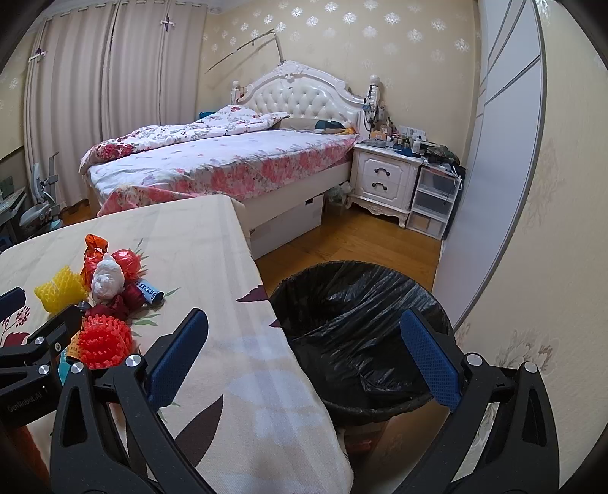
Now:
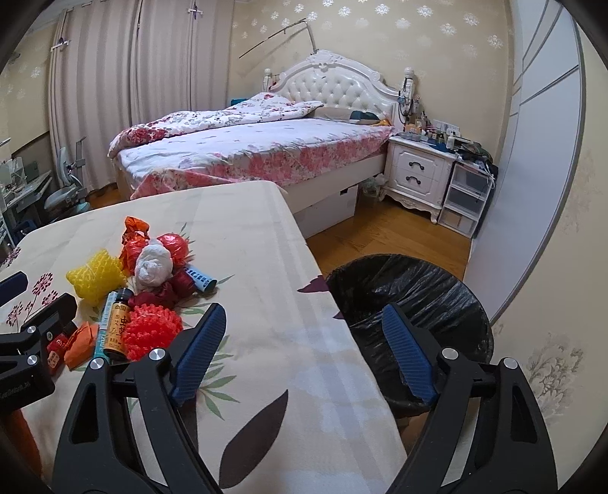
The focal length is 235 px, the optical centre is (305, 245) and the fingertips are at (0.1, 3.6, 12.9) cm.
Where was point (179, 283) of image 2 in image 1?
[129, 295]
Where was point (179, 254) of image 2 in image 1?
[131, 268]
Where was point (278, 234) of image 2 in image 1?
[225, 247]
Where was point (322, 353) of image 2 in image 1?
[257, 361]
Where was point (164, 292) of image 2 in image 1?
[116, 304]
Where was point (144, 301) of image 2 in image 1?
[98, 313]
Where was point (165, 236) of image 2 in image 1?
[118, 252]
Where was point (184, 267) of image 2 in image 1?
[136, 281]
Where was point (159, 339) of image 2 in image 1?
[106, 345]
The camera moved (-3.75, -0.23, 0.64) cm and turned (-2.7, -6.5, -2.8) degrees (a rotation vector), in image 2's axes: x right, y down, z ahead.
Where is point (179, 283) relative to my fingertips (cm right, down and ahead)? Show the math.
Match in image 1: (129, 295)
Lens distortion: too large to triangulate
Estimated depth ≈ 20.2 cm
Right of the camera ≈ -12.2 cm
Down from the camera ≈ 3.7 cm
From the fingertips = (right, down, depth) - fingertips = (-12.2, 3.7, 20.2) - (0.1, 3.6, 12.9) = (-12.3, 0.1, 7.3) cm
Would the fingertips close on that exact spot? no
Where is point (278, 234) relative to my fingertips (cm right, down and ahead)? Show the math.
Match in image 1: (225, 247)
Lens distortion: too large to triangulate
Estimated depth ≈ 31.0 cm
Right of the camera = (x - centre x) · depth / focal length = (278 - 305) · 31.0 / 235 = -3.6 cm
Down from the camera = (y - centre y) · depth / focal length = (234 - 245) · 31.0 / 235 = -1.5 cm
From the fingertips = (right, down, depth) - fingertips = (-3.6, -1.5, 31.0) - (0.1, 3.6, 12.9) = (-3.7, -5.1, 18.1) cm
Would the fingertips close on that exact spot? no
